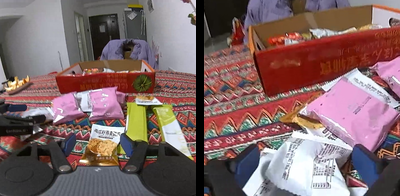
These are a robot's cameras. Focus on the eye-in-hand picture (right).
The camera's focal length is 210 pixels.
I'd like to know the distance between point (399, 107) and the white snack sachet at pixel (311, 170). (Unit: cm) Around 15.4 cm
I'd like to know the distance between point (274, 139) and point (204, 16). (Unit: cm) Around 475.6 cm
I'd like to know the distance between point (290, 153) and point (295, 64). (Unit: cm) Around 16.5 cm
I'd like to know the distance between point (344, 84) and point (256, 115). (Unit: cm) Around 11.9 cm
How far is point (274, 139) from me, looking through this camera (cm)? Around 22.7 cm
Identify whichever of the white snack sachet at pixel (311, 170) and point (204, 16) lies farther from the camera. Point (204, 16)
From the camera, how far is point (295, 64) (cm)? Around 29.1 cm
Answer this for the image: point (256, 115) closer to the camera than point (290, 153)? Return a boolean. False
